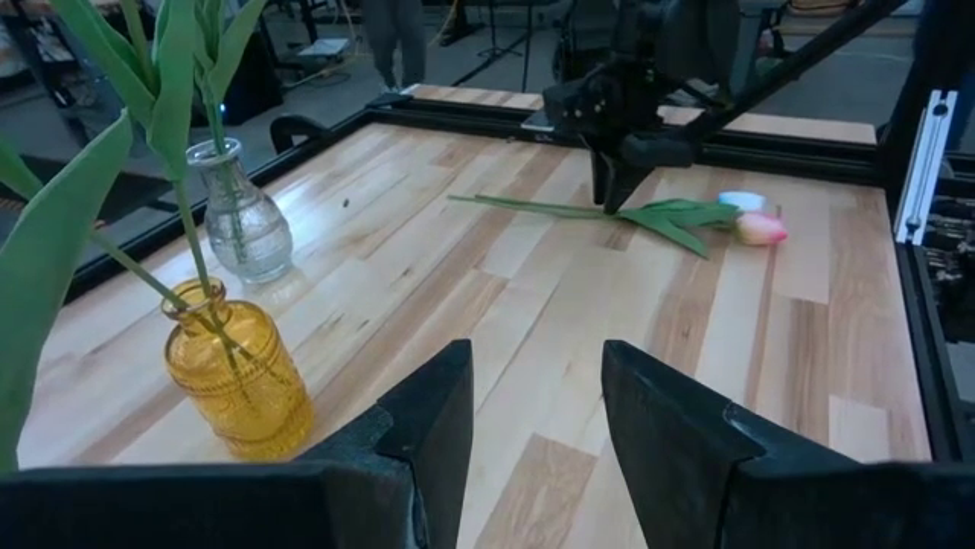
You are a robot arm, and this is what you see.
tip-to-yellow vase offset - 0.165 m left; 0.093 m down; 0.159 m forward
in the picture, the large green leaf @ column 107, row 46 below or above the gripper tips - above
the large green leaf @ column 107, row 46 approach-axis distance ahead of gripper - 0.104 m
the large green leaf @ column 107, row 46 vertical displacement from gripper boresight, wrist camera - 0.075 m up
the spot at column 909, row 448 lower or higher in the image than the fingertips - lower
